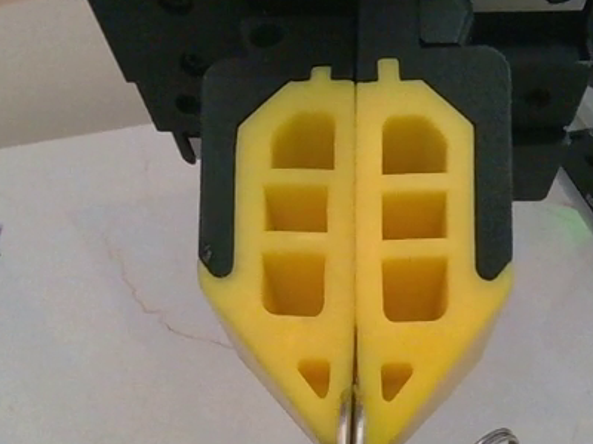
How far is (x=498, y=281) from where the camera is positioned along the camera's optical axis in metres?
0.09

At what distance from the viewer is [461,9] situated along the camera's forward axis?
4.17 inches

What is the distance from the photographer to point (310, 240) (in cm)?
9.6

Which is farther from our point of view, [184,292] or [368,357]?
[184,292]

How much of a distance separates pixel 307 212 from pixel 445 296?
0.090ft

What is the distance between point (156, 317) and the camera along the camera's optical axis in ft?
1.21

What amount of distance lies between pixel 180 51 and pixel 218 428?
0.22 m

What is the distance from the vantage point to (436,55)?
0.334 ft

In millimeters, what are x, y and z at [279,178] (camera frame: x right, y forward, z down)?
(-3, 99, -7)

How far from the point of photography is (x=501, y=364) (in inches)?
11.42

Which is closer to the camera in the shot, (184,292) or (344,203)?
(344,203)

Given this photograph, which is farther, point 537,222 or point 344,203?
point 537,222

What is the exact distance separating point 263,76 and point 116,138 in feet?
1.68

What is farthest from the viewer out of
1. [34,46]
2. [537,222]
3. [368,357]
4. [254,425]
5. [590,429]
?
[34,46]

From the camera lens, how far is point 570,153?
425mm

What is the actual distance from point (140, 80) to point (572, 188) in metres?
0.35

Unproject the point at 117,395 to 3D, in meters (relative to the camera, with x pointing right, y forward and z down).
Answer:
(-0.098, 0.322, 0.096)

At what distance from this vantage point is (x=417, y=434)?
26.7 centimetres

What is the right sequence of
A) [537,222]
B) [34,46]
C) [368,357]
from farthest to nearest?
[34,46]
[537,222]
[368,357]

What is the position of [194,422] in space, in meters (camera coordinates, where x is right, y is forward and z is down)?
(-0.052, 0.297, 0.104)

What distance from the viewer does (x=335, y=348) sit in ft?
0.30

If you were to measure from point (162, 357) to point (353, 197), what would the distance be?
0.27 meters

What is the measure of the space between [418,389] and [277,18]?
2.88 inches
